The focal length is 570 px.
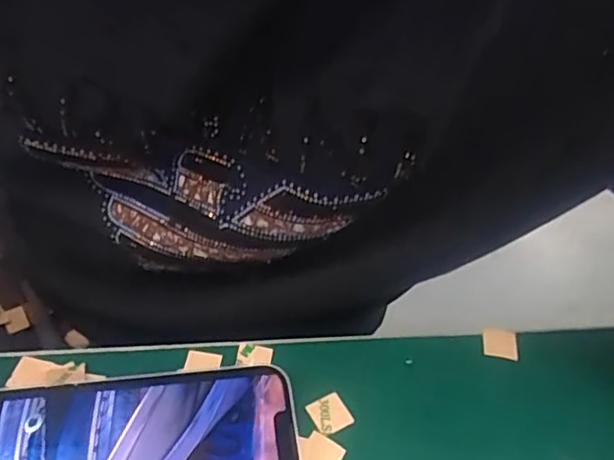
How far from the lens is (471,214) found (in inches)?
8.55

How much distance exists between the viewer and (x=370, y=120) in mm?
192

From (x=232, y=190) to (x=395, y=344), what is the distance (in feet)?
0.35

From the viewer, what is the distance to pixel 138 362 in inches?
9.83

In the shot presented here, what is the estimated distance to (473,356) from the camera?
0.27 metres

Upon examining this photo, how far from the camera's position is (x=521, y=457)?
23.8 cm

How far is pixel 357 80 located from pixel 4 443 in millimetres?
184

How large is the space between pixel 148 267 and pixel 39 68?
10.7cm

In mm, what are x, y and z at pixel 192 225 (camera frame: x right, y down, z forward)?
(-51, -2, 252)

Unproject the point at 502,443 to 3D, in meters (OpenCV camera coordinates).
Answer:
(0.081, 0.088, 0.243)

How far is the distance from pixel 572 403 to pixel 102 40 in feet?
0.79

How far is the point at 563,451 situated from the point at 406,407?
0.212 ft

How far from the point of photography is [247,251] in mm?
251

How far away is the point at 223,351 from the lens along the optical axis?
257 millimetres

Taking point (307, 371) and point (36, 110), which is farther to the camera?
point (307, 371)

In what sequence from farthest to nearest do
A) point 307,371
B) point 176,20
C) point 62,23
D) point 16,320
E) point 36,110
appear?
point 16,320, point 307,371, point 36,110, point 62,23, point 176,20

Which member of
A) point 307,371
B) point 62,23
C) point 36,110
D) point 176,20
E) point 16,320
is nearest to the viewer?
point 176,20

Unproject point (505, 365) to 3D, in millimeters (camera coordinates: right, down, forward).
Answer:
(90, 62, 267)

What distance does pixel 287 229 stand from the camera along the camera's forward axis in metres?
0.23

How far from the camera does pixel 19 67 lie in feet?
0.70

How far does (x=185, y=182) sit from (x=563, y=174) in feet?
0.50

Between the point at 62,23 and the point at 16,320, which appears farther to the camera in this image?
the point at 16,320

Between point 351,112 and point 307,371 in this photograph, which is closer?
point 351,112
